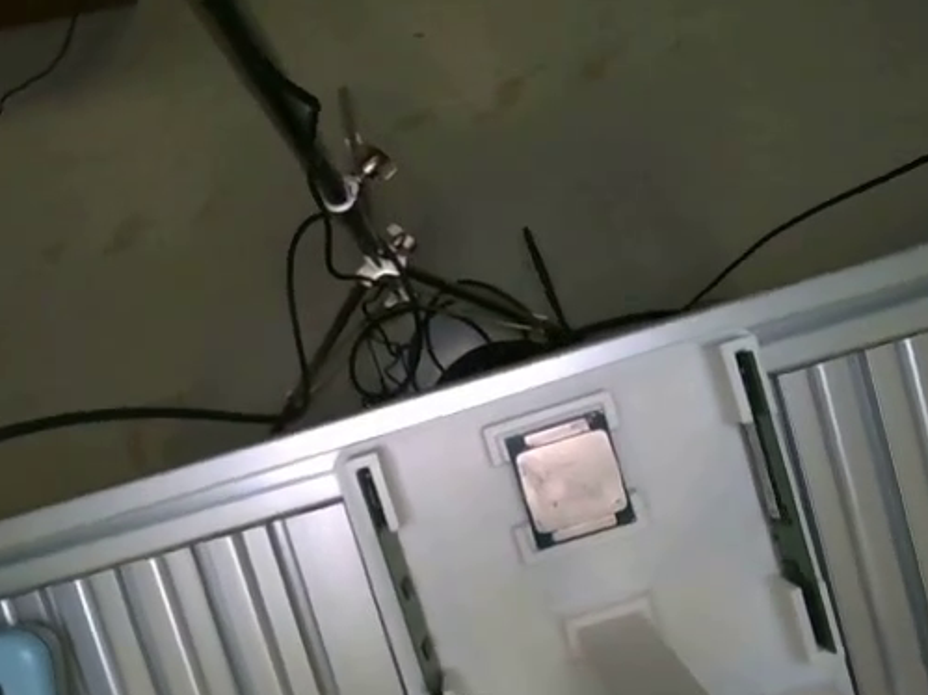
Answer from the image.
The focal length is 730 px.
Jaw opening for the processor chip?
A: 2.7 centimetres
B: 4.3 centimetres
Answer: B
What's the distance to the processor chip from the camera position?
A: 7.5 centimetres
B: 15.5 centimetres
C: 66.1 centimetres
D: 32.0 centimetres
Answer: D
